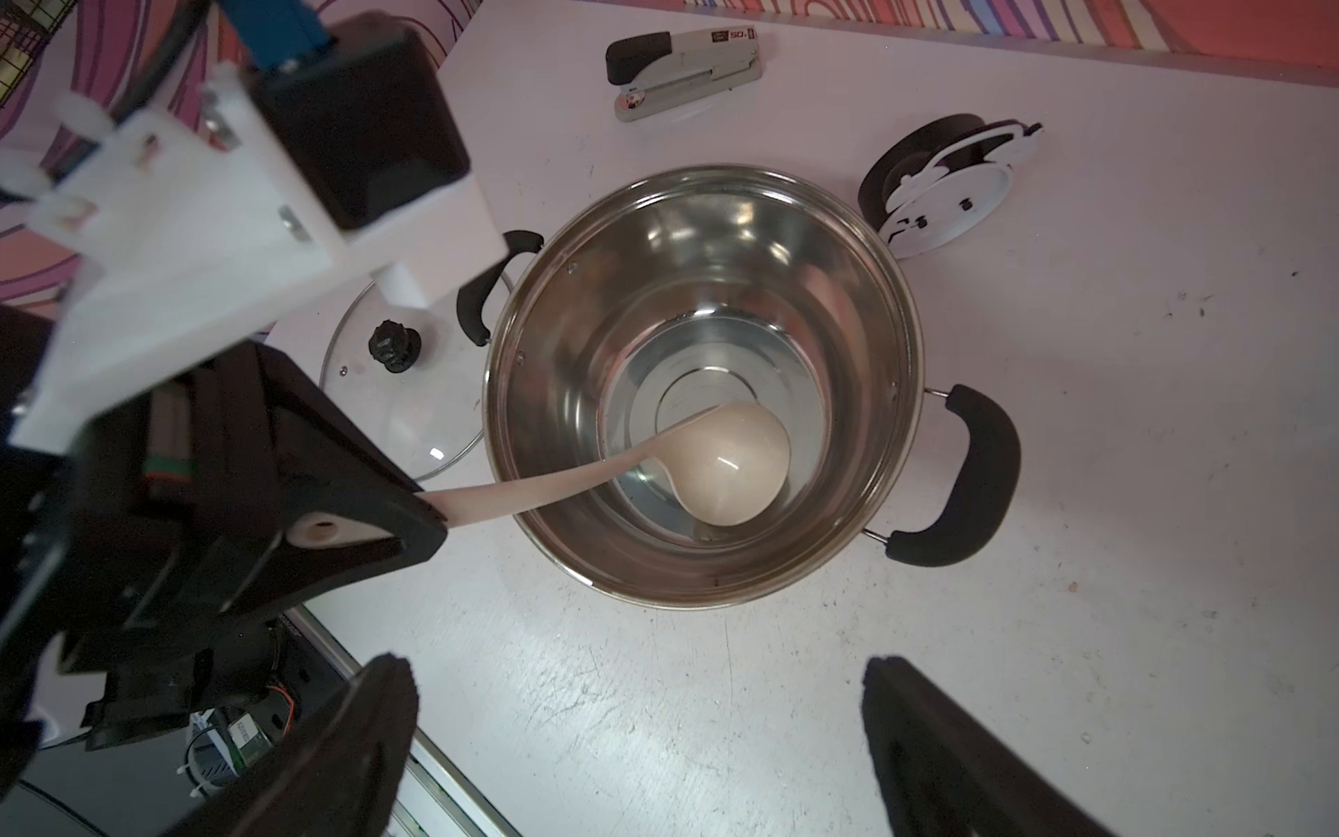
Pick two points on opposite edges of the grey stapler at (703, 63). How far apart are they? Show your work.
Real size ≈ 14.6 cm
Opposite edges: (611, 83), (758, 52)
Size in pixels = √((758 - 611)² + (83 - 52)²) = 150 px
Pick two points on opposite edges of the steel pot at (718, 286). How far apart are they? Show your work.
Real size ≈ 26.0 cm
Opposite edges: (483, 427), (922, 347)
Size in pixels = √((922 - 483)² + (427 - 347)²) = 446 px
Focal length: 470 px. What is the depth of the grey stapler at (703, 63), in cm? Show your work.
Distance = focal length × real size / size in pixels = 470 × 14.6 / 150 = 45.7 cm
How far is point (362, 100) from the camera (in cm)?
8.8
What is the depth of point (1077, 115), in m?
0.372
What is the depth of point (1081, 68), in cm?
38.2
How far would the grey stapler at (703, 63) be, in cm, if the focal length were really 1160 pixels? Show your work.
Distance = focal length × real size / size in pixels = 1160 × 14.6 / 150 = 112.9 cm
